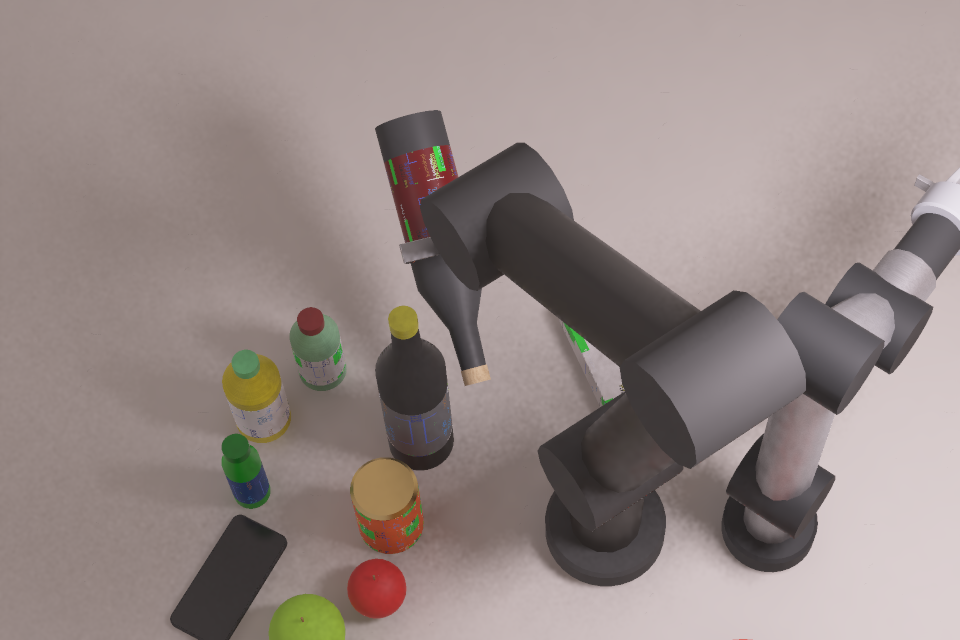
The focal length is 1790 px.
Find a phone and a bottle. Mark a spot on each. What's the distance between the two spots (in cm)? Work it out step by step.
Phone: at (229, 580), depth: about 200.2 cm
Bottle: at (256, 397), depth: about 199.5 cm
Difference across the image: about 20.7 cm
Depth difference = 200.2 - 199.5 = 0.7 cm
Distance = sqrt(difference across the image^2 + depth difference^2) = sqrt(20.7^2 + 0.7^2) = 20.7 cm
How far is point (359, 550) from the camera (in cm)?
202.2
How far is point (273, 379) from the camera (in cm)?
200.4
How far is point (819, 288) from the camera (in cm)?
216.0
